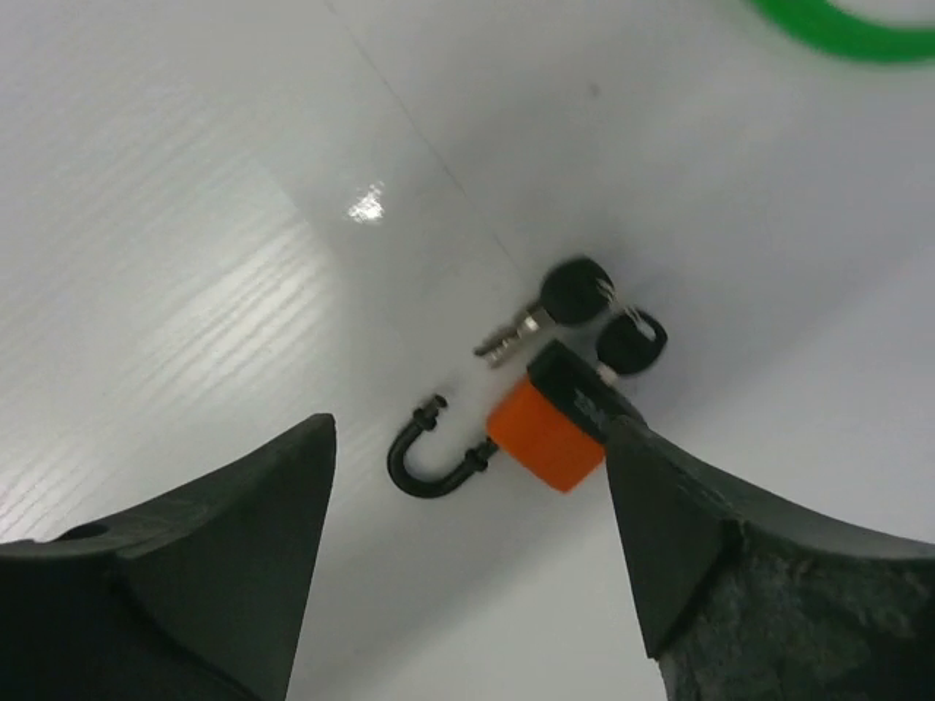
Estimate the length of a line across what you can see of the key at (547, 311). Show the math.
Real size ≈ 5.4 cm
Edge pixels: (485, 359), (604, 270)
Size in pixels = √((604 − 485)² + (359 − 270)²) = 149 px
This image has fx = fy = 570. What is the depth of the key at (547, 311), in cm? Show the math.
Distance from the camera = focal length × real size ÷ size in pixels = 570 × 5.4 ÷ 149 = 20.7 cm
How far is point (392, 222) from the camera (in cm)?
19.8
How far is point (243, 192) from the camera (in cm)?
19.0
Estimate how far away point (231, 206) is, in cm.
19.1
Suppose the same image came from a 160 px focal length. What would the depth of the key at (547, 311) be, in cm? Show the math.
Distance from the camera = focal length × real size ÷ size in pixels = 160 × 5.4 ÷ 149 = 5.8 cm
